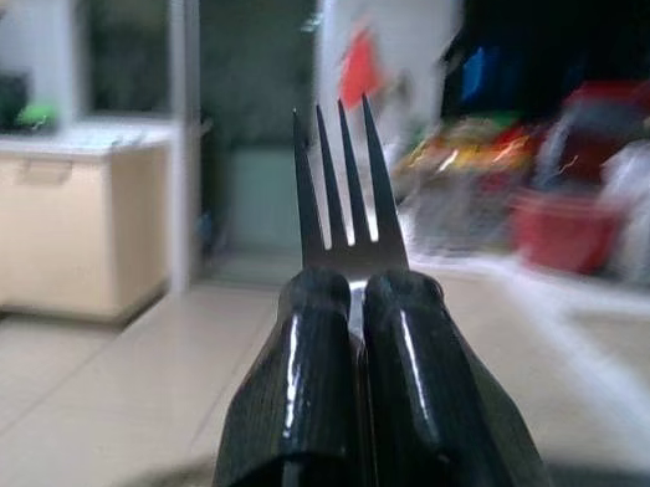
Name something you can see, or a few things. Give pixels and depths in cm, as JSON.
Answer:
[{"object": "silver fork", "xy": [356, 257], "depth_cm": 11.9}]

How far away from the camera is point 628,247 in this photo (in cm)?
51.6

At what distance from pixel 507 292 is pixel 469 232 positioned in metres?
0.155

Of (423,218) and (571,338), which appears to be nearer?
(571,338)

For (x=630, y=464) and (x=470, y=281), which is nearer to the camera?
(x=630, y=464)

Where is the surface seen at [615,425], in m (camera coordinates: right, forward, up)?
(0.159, 0.278, -0.100)

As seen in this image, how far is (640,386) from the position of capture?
31.7 cm

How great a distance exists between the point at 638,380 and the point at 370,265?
0.959 ft

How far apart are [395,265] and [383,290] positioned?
0.028 m

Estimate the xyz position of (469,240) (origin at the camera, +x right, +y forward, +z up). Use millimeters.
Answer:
(173, 612, 3)

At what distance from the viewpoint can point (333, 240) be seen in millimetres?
123

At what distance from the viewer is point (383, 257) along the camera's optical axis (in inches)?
4.62

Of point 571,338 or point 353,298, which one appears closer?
point 353,298

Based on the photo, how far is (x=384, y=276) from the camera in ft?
0.310

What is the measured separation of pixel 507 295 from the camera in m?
0.461

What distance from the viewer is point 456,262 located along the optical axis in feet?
1.865

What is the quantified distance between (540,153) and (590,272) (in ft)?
0.559

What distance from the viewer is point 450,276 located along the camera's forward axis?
502mm
